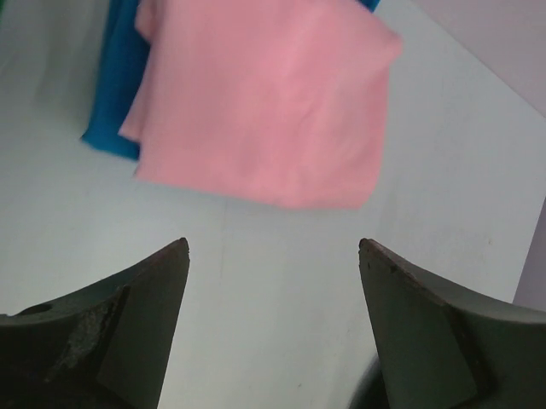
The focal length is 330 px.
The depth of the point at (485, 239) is 55.2 centimetres.
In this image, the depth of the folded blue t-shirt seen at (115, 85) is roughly 20.3 centimetres.
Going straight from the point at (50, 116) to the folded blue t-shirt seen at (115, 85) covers 5.0 centimetres.
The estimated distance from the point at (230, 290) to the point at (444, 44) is 37.7 centimetres.
